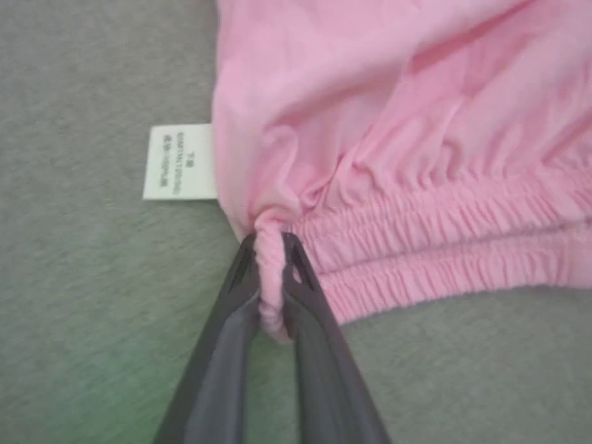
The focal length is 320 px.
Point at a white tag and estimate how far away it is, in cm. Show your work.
Pixel: (181, 162)
Opposite edges: (178, 124), (180, 200)
Size in the image = sqrt((180 - 178)**2 + (200 - 124)**2) = 76 px
Physical size ~ 2.6 cm
Distance from the camera = focal length * physical size / size in the image = 320 * 2.6 / 76 = 10.9 cm
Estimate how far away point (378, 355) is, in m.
0.10
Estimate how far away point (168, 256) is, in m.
0.10
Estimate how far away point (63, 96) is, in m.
0.11
